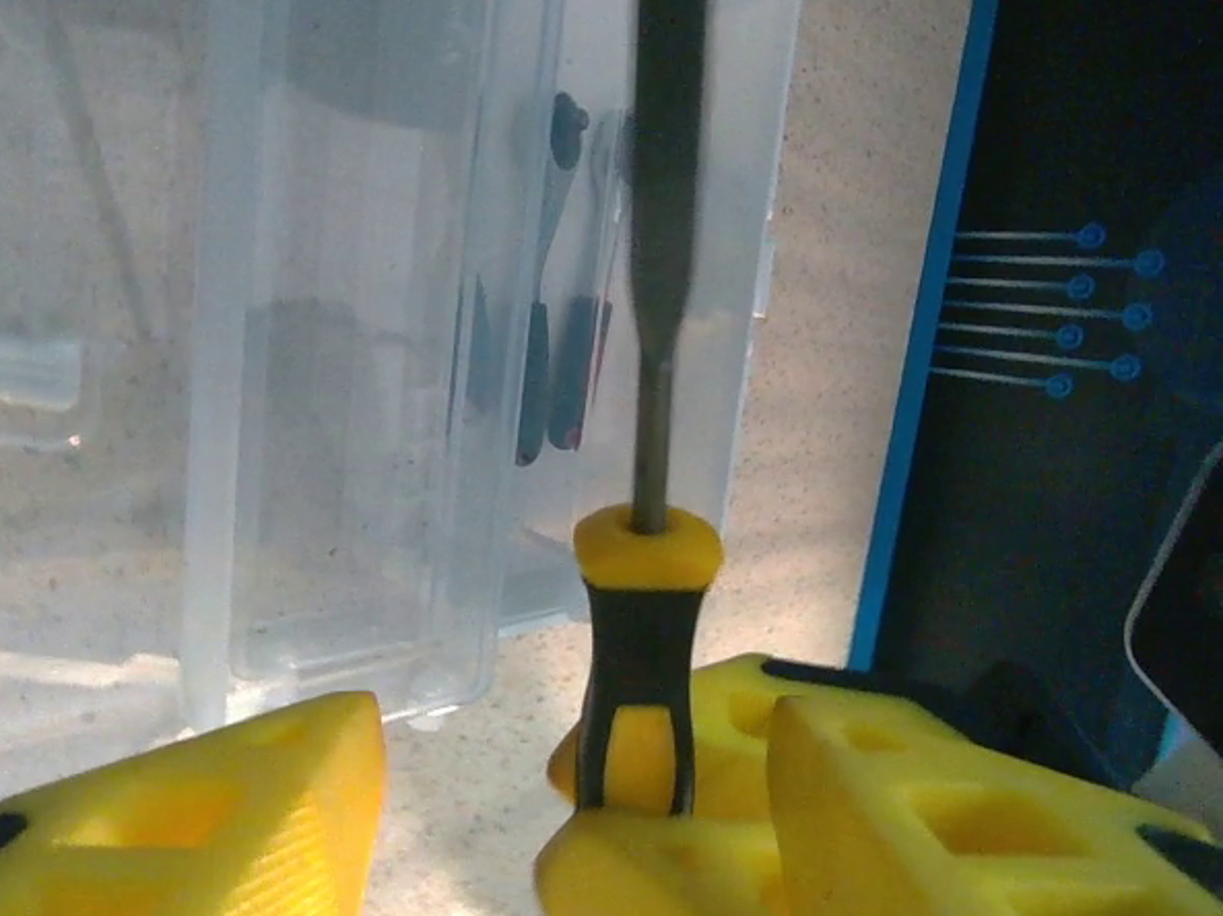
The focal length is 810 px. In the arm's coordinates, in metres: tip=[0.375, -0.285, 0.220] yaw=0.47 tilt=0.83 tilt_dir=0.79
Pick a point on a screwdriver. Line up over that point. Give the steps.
Screwdriver: pixel (648, 555)
Where the gripper would land: (75, 443)
Offset right in the picture ≈ 0.018 m
Offset up in the picture ≈ 0.016 m (as if seen from straight overhead; perspective puts the point's pixel below the landing spot)
Picture right, in the arm's axes = (cos(yaw), sin(yaw)) = (cos(0.47), sin(0.47)) = (0.892, 0.453)
Picture up, in the arm's axes = (-sin(yaw), cos(yaw)) = (-0.453, 0.892)
Move = offset right * picture right + offset up * picture up = 0.018 * (0.892, 0.453) + 0.016 * (-0.453, 0.892) = (0.009, 0.022) m
Goal = tip + move = (0.375, -0.285) + (0.009, 0.022) = (0.384, -0.263) m
Length of the move = sqrt(0.009^2 + 0.022^2) = 0.024 m
Lined up before moving (within 0.02 m)? 0.024 >= 0.02, so no
